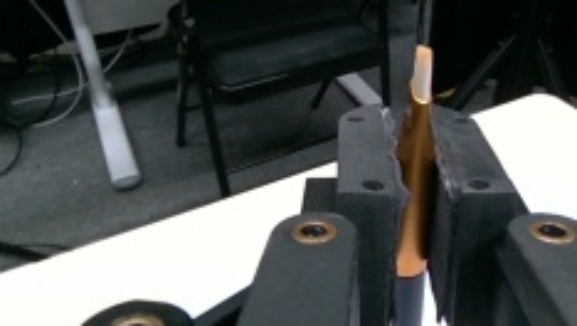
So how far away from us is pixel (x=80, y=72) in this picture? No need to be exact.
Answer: 6 ft
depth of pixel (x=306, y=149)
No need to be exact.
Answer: 5 ft
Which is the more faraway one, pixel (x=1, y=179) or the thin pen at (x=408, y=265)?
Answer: pixel (x=1, y=179)
